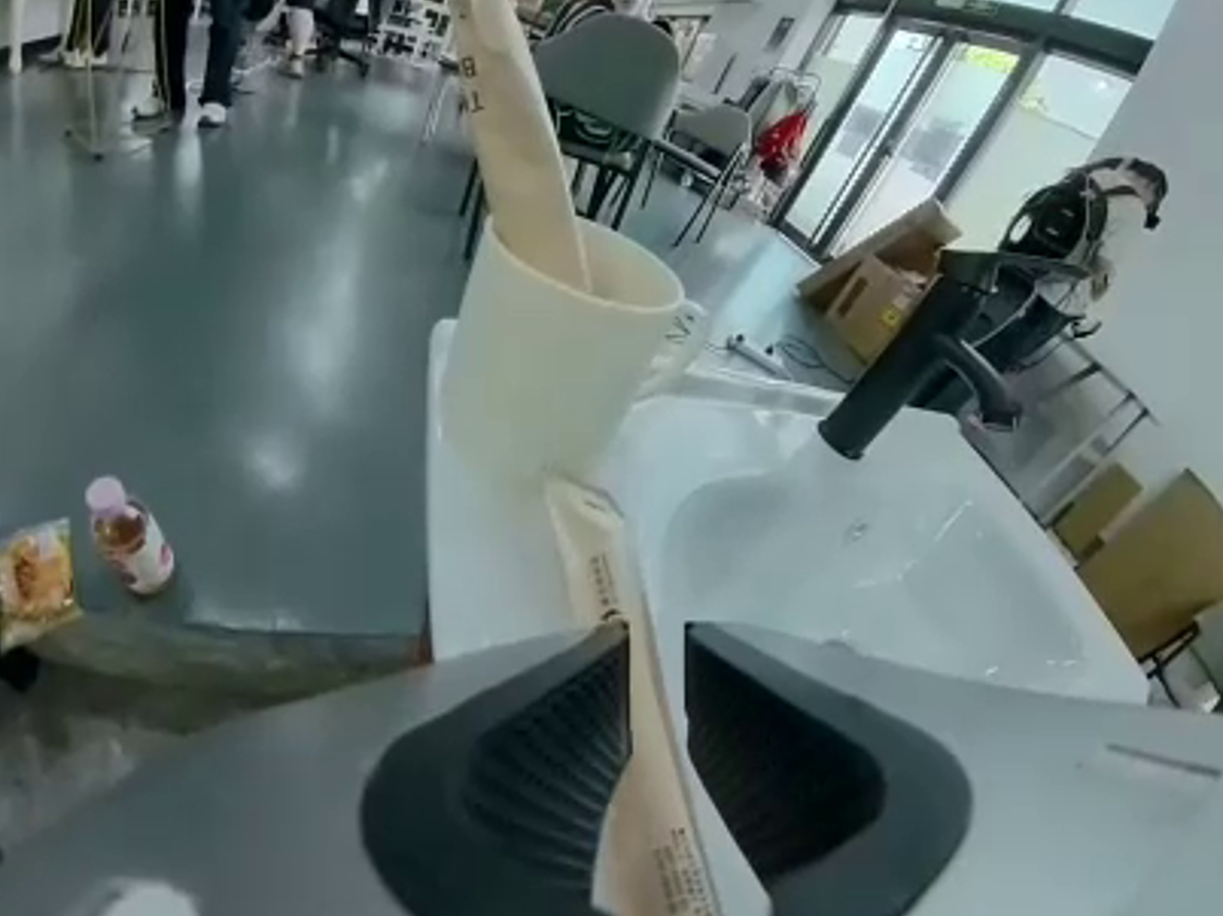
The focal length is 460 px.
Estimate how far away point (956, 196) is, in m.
2.902
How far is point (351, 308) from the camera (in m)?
0.958
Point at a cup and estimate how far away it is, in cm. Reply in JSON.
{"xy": [546, 372], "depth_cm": 16.9}
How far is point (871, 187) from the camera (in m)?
3.568
